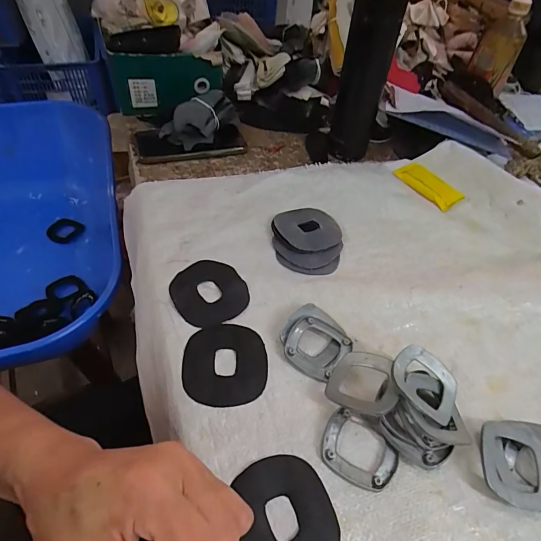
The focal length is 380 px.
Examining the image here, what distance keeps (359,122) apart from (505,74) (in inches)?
13.79

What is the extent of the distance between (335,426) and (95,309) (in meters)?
0.33

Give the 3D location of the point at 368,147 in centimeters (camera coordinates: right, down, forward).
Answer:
(16.6, -20.7, 63.7)

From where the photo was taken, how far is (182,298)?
0.39m

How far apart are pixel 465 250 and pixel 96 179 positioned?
2.434 ft

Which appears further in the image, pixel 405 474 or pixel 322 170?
pixel 322 170

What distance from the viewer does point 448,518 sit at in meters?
0.29

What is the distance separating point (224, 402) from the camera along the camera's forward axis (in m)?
0.33

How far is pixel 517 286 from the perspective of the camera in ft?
1.45

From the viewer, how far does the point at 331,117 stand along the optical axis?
623mm

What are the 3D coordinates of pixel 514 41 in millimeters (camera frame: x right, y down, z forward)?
(430, -403, 664)

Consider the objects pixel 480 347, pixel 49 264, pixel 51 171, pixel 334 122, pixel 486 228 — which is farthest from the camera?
pixel 51 171

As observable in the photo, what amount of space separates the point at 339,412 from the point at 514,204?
407mm

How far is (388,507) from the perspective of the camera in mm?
289

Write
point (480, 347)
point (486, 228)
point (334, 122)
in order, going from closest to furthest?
point (480, 347) < point (486, 228) < point (334, 122)

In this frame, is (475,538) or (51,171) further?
(51,171)

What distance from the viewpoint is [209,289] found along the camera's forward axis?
40.4 centimetres

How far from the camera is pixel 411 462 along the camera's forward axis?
1.017 ft

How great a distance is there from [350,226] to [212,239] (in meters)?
0.18

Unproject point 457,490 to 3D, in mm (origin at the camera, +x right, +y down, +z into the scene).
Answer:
(149, 176, 302)

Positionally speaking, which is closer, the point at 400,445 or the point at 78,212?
the point at 400,445

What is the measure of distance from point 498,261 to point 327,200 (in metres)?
0.23

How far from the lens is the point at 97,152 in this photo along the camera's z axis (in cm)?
80.6
